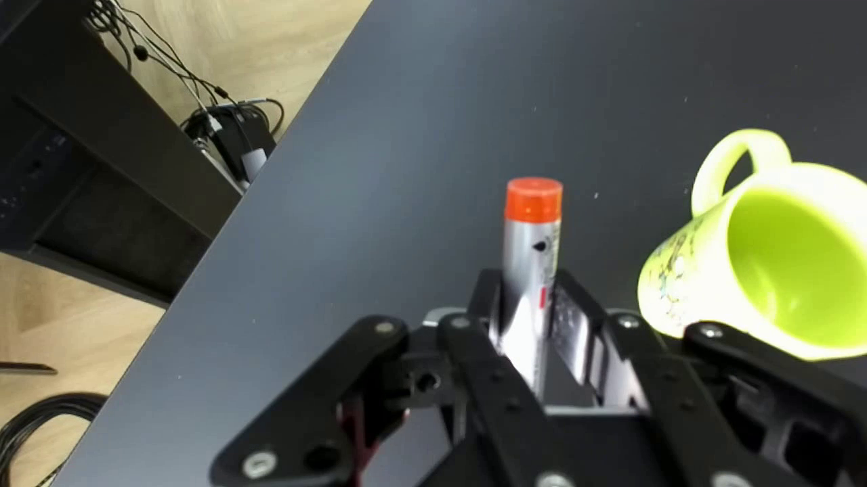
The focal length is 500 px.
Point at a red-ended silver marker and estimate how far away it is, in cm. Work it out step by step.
Pixel: (530, 284)
Opposite edges: (503, 284), (552, 289)
Span in pixels = √((552 − 503)² + (289 − 284)²) = 49 px
Actual span ≈ 1.5 cm
Depth = focal length × actual span ÷ span in pixels = 500 × 1.5 ÷ 49 = 15.3 cm
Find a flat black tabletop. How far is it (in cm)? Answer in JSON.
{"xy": [339, 237], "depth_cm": 31.8}
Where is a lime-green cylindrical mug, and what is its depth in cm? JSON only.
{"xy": [719, 270], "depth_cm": 20.3}
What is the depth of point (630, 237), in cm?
31.7
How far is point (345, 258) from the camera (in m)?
0.31
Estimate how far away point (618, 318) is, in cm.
13.1
